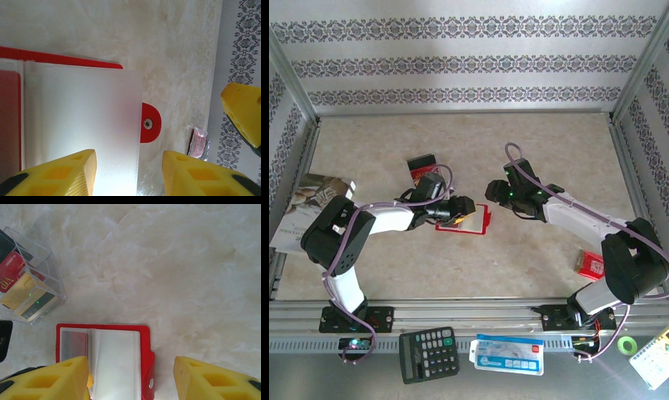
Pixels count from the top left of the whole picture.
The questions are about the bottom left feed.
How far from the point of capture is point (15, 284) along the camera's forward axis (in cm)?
23.8

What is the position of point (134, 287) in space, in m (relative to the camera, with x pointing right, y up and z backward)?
(0.005, 0.020, -0.199)

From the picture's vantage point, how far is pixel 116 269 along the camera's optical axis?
21.3 cm

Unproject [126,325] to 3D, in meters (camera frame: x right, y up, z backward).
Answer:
(-0.005, -0.027, -0.201)

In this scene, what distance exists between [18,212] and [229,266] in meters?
0.410

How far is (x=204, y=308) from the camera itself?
0.528 feet

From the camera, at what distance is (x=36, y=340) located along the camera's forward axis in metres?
0.289

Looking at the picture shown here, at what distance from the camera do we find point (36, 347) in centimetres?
28.7

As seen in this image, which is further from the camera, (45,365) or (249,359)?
(45,365)

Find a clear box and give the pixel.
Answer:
(53, 273)

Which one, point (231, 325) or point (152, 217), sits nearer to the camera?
point (231, 325)

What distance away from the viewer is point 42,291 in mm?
244

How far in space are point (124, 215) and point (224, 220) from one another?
11.9 cm

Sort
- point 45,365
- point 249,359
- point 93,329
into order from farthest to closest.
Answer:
point 45,365
point 93,329
point 249,359

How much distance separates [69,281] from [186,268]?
177 millimetres

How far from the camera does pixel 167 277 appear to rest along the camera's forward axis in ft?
0.590

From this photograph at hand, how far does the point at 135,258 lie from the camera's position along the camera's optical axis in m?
0.200

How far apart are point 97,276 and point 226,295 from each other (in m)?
0.161
